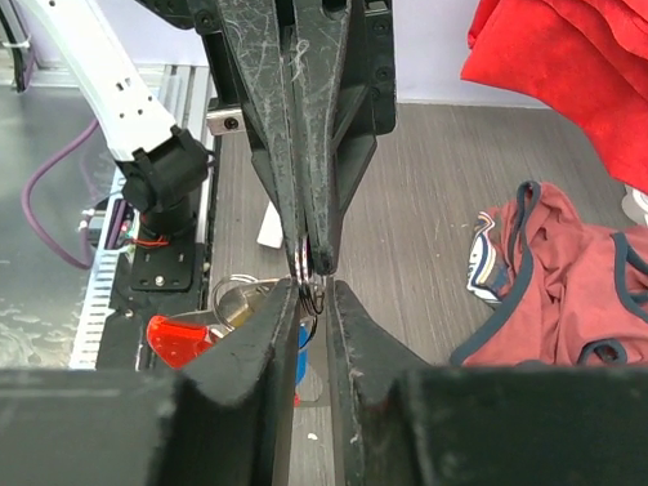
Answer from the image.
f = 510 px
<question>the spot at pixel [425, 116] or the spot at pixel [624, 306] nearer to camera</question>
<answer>spot at pixel [624, 306]</answer>
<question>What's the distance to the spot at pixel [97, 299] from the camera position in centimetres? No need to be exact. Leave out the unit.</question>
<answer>57</answer>
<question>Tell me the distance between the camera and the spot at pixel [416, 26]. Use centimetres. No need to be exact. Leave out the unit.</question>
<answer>76</answer>
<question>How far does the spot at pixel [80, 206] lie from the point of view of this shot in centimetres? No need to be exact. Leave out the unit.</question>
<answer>64</answer>
